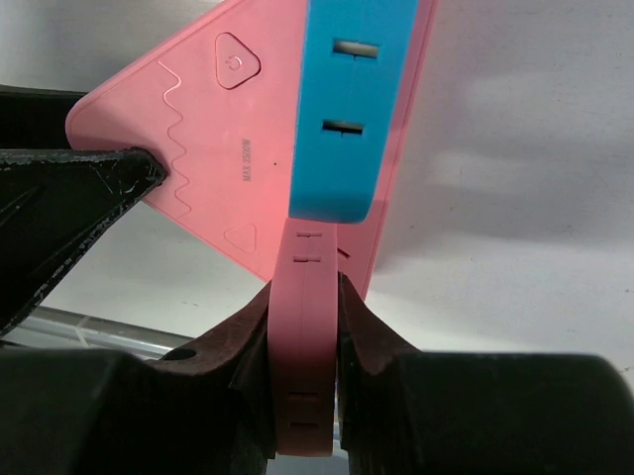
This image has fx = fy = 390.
Which one is more distant from the lens: pixel (246,370) or pixel (70,216)?
(a) pixel (246,370)
(b) pixel (70,216)
b
Of pixel (320,272) and pixel (604,208), is the latter farther from the camera?
(a) Yes
(b) No
a
Could you tell me how far apart pixel (70,216) and pixel (410,129) really are?
(a) 12.5 cm
(b) 25.3 cm
a
Work out how far pixel (246,370) is from pixel (320,272).
(a) 1.5 cm
(b) 3.2 cm
b
I'm wondering how far pixel (516,312) is from pixel (265,307).
(a) 13.6 cm
(b) 7.3 cm
a
